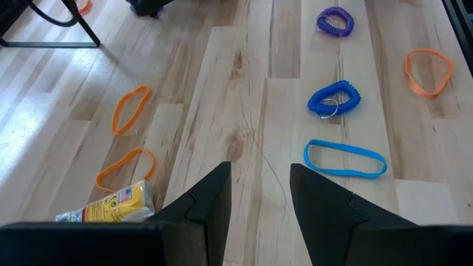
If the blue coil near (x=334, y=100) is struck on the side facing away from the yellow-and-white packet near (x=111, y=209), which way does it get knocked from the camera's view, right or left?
Left
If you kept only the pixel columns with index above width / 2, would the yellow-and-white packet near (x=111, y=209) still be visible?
No
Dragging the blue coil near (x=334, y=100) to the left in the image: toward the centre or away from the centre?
Toward the centre
